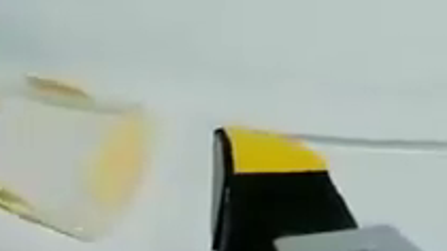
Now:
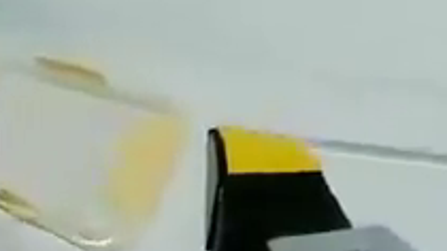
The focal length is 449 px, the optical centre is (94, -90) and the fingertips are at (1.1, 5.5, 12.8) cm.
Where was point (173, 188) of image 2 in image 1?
[147, 182]
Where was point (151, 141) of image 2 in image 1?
[124, 142]
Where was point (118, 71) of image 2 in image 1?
[99, 86]
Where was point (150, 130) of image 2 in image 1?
[123, 133]
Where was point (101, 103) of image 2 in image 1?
[84, 115]
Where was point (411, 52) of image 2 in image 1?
[372, 50]
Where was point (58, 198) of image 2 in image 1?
[50, 197]
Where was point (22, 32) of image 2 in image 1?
[16, 58]
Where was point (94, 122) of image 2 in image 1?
[79, 131]
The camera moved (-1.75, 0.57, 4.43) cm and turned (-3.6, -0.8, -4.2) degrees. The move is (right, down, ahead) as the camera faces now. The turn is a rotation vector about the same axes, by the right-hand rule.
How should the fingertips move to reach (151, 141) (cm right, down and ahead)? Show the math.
Same point in image 1: (124, 142)
Lens distortion: too large to triangulate
Depth by eye ≈ 24.1 cm
Right of the camera ≈ 3.4 cm
Down from the camera ≈ 13.8 cm
From the fingertips = (right, down, depth) - fingertips = (3.4, 13.8, 24.1) - (1.1, 5.5, 12.8) = (2.3, 8.3, 11.3) cm
Would closing now pinch that exact spot? no
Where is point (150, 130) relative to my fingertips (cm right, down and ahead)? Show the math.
Same point in image 1: (123, 133)
Lens distortion: too large to triangulate
Depth by eye ≈ 24.8 cm
Right of the camera ≈ 3.4 cm
Down from the camera ≈ 13.4 cm
From the fingertips = (right, down, depth) - fingertips = (3.4, 13.4, 24.8) - (1.1, 5.5, 12.8) = (2.3, 7.9, 12.0) cm
Would closing now pinch that exact spot? no
